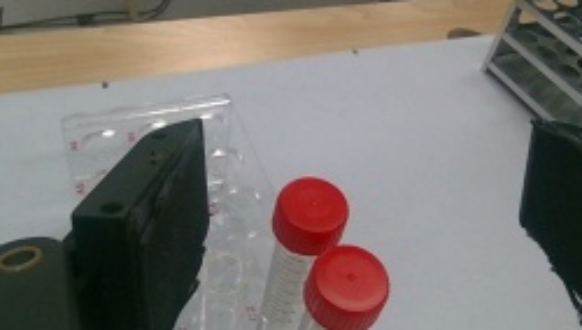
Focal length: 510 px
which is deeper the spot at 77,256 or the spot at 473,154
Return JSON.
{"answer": "spot at 473,154"}
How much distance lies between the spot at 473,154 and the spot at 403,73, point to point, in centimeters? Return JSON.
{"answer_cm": 9.6}
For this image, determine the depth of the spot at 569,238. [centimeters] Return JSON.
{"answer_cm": 8.8}
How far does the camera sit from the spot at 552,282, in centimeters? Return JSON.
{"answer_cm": 28.9}
